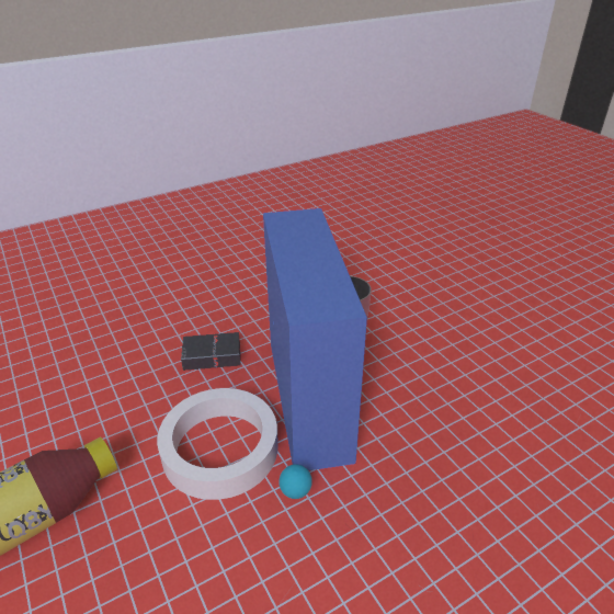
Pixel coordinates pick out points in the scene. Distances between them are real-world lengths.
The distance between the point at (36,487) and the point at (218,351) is 212 millimeters.
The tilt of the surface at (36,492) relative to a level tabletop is 41°.
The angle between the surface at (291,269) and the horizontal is 0°.
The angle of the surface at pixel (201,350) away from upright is 90°.
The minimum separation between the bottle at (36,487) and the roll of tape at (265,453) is 34 millimeters.
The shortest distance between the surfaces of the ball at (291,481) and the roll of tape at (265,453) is 16 millimeters.
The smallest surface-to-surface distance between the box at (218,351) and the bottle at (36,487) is 121 millimeters.
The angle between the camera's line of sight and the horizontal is 37°.
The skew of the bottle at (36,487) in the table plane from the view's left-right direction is 40°.
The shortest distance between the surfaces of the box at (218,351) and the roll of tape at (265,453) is 53 millimeters.
